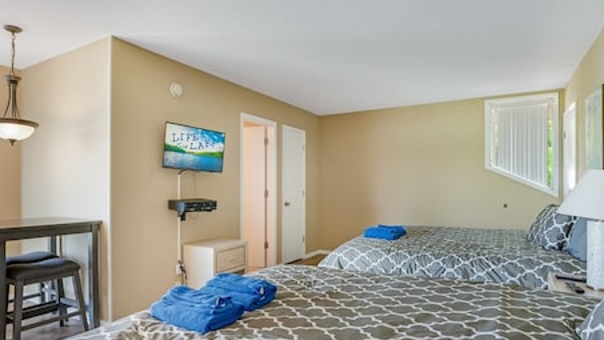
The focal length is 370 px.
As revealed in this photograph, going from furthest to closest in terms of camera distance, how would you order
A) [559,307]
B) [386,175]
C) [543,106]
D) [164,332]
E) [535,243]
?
1. [386,175]
2. [543,106]
3. [535,243]
4. [559,307]
5. [164,332]

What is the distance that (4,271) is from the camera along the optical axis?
7.91 feet

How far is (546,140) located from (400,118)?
1845 mm

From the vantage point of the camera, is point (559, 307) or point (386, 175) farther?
point (386, 175)

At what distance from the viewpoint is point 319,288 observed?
6.32 feet

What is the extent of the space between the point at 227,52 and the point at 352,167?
126 inches

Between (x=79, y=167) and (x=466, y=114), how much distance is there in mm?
4745

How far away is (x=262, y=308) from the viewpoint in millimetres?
1597

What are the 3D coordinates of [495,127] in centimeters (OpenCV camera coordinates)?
(254, -55, 510)

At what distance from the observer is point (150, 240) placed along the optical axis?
329 centimetres

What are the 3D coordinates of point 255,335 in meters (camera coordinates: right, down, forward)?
(-0.17, 0.60, 1.30)

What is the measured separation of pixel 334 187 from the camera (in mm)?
6236

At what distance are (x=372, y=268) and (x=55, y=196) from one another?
2.99 metres

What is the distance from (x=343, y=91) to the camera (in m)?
4.80

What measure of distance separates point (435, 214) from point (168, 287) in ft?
12.5

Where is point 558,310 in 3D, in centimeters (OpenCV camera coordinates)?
(107, 59, 158)

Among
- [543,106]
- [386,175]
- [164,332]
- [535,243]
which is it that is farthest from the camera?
[386,175]

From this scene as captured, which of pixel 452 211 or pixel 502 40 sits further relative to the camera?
pixel 452 211

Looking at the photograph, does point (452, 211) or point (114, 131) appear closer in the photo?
point (114, 131)

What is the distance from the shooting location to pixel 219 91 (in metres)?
4.21

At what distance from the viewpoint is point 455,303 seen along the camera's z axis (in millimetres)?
1722

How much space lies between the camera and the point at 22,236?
2.44 metres

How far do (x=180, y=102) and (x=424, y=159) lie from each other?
140 inches
